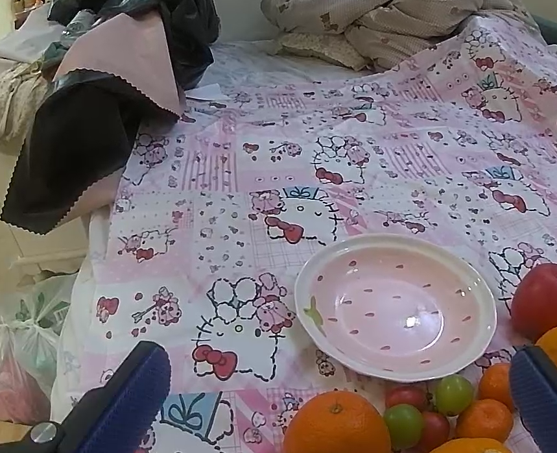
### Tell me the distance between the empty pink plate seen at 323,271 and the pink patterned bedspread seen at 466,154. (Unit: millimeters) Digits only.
386

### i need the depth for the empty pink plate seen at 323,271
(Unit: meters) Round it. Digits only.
0.42

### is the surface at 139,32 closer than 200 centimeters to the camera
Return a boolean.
true

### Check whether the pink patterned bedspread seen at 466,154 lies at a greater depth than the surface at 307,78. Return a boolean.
false

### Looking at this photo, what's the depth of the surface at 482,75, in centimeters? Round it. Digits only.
80

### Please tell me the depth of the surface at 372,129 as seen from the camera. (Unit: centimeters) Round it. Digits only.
71

